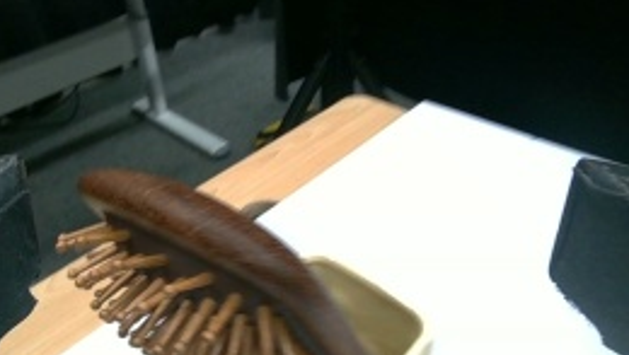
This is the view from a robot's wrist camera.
<question>Guess how far the spot at pixel (214, 8) is from the lens.</question>
<answer>2.35 m</answer>
<question>Find a wooden hairbrush and give the pixel.</question>
<answer>(221, 283)</answer>
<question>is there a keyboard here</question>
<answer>No</answer>
